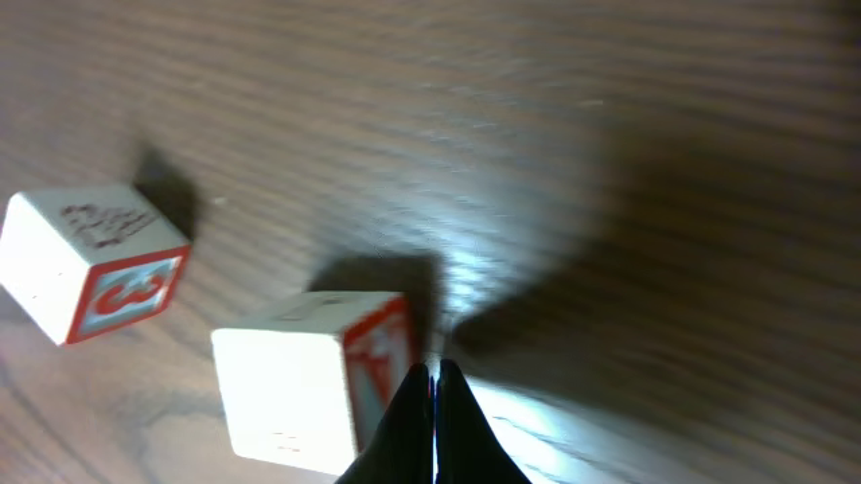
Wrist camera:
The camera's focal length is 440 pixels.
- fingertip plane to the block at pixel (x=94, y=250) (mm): 25
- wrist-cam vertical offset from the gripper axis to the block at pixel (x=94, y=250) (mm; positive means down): -24
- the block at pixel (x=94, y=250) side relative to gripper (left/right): left
